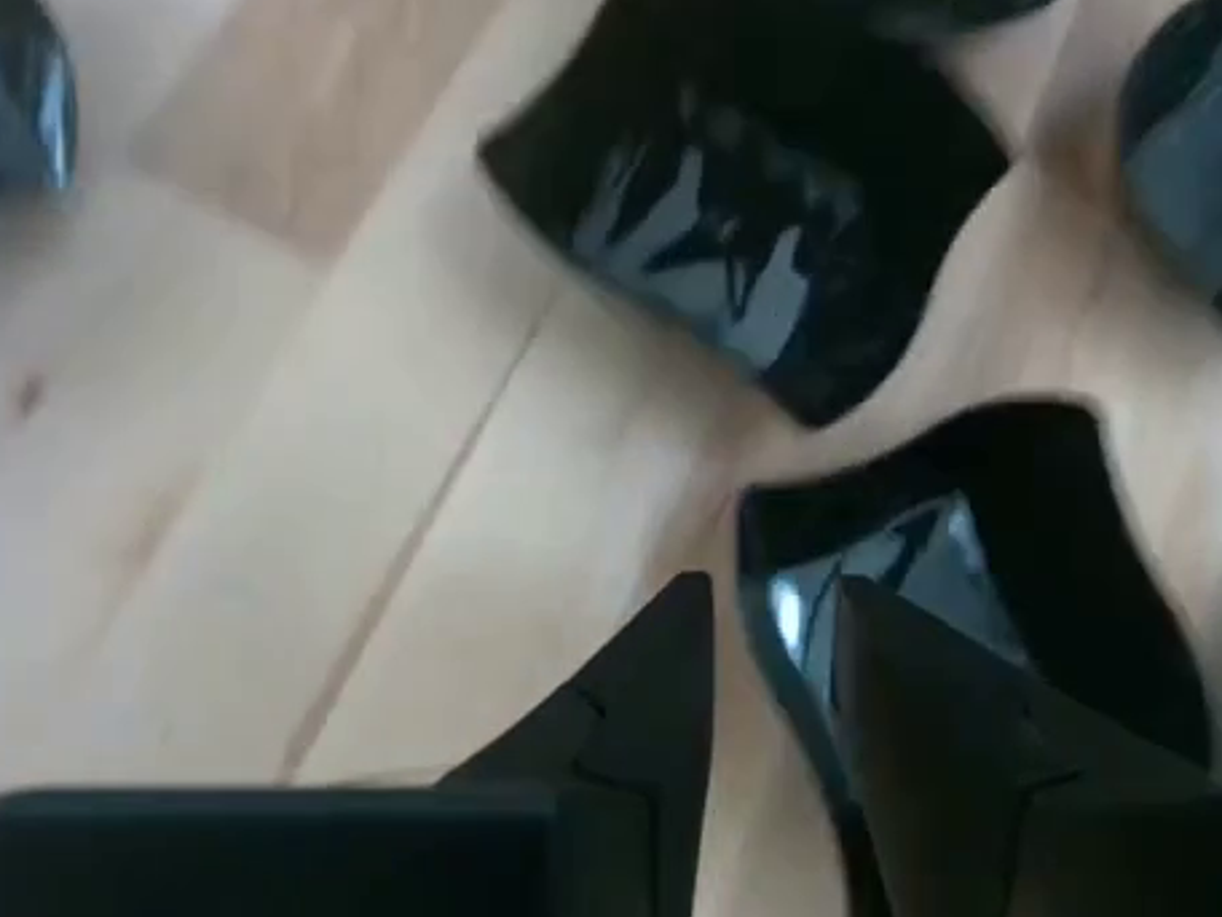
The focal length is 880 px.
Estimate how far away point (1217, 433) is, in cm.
23.6
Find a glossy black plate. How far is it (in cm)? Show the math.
Location: (749, 162)
Endpoints: (579, 45), (930, 281)
Size in pixels = √((930 - 579)² + (281 - 45)²) = 423 px
Real size ≈ 8.8 cm
Distance from the camera = focal length × real size / size in pixels = 880 × 8.8 / 423 = 18.3 cm
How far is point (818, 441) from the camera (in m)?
0.208
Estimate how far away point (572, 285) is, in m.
0.200
